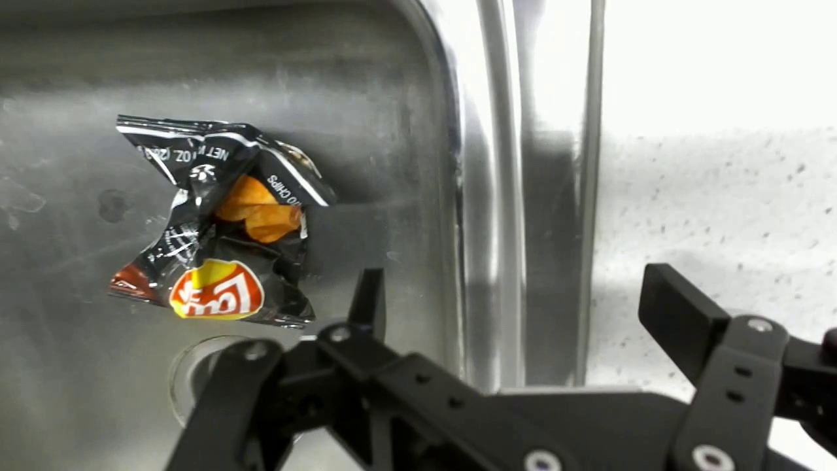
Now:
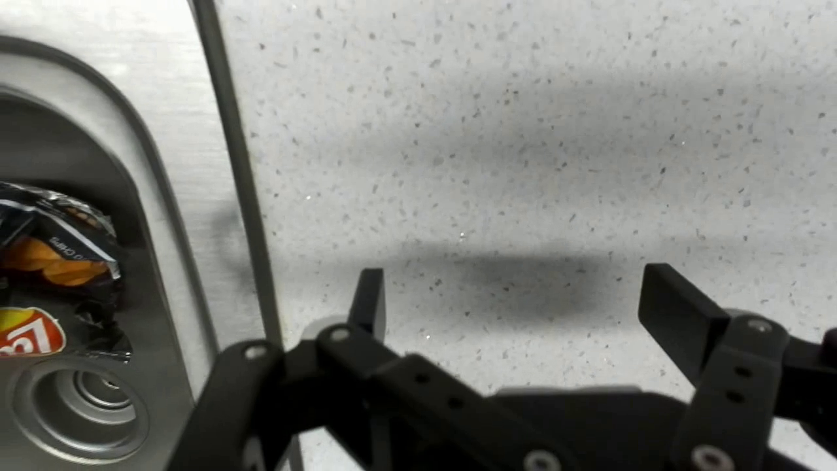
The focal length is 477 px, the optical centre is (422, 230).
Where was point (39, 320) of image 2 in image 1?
[241, 276]
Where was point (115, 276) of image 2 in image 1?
[303, 235]
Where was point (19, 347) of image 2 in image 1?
[224, 302]
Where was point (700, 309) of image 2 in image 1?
on the gripper
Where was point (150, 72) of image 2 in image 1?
out of view
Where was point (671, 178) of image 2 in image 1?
out of view
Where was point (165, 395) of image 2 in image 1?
hidden
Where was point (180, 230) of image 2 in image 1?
[505, 110]
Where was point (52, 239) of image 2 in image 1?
[270, 178]
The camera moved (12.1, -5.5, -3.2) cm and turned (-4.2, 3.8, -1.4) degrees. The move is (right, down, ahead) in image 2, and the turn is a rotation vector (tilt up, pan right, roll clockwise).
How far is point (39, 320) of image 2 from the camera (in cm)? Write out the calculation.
In image 1: (241, 276)
Lens distortion: small
Corrected for the turn = (241, 276) rotated by (4.2, -3.8, 1.4) degrees = (204, 237)
Parallax in x = 204 - 39 = 165 px
Pixels from centre = 204 - 422 = -218 px
Depth = (focal length * move right - pixels from centre * move ahead) / parallax = (477 * 12.1 - (-218) * (-3.2)) / 165 = (5771.7 - 697.6) / 165 = 5074.1 / 165 = 30.8 cm
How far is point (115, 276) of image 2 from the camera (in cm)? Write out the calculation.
In image 1: (303, 235)
Lens distortion: small
Corrected for the turn = (303, 235) rotated by (4.2, -3.8, 1.4) degrees = (269, 196)
Parallax in x = 269 - 115 = 154 px
Pixels from centre = 269 - 422 = -153 px
Depth = (focal length * move right - pixels from centre * move ahead) / parallax = (477 * 12.1 - (-153) * (-3.2)) / 154 = (5771.7 - 489.6) / 154 = 5282.1 / 154 = 34.3 cm
